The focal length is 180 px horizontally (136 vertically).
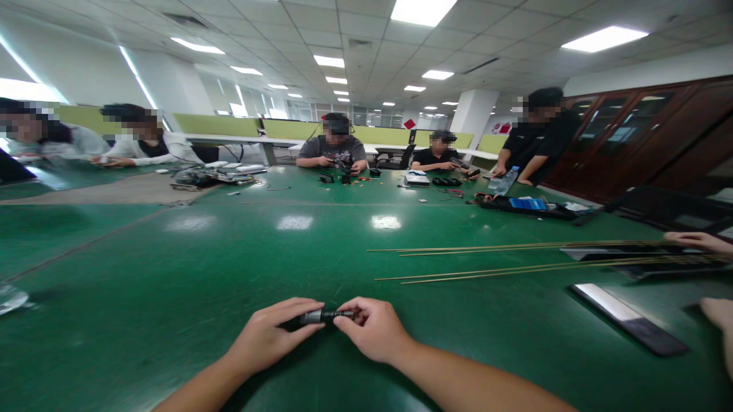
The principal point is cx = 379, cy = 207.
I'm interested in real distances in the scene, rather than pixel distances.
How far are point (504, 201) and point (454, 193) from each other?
259 millimetres

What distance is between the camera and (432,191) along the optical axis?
107.0 cm

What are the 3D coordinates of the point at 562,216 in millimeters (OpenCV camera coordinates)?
(881, 60, 858)

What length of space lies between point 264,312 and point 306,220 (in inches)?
17.56

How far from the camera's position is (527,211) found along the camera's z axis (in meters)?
0.88

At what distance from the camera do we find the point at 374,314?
0.28m

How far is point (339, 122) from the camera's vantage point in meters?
1.49

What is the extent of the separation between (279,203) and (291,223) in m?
0.23

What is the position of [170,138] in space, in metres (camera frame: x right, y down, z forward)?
(-1.681, -0.723, 1.418)

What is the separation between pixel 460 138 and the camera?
3.80m

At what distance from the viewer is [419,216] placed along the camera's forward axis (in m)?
0.75

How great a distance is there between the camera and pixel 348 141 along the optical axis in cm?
150.9

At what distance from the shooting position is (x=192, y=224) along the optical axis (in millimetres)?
616

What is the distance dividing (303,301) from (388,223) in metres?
0.43

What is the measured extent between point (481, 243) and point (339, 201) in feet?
2.09

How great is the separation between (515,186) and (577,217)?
648 millimetres

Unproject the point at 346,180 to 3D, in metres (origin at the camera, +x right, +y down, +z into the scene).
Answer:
(-0.220, -0.225, 1.148)

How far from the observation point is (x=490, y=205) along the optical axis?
0.90 metres
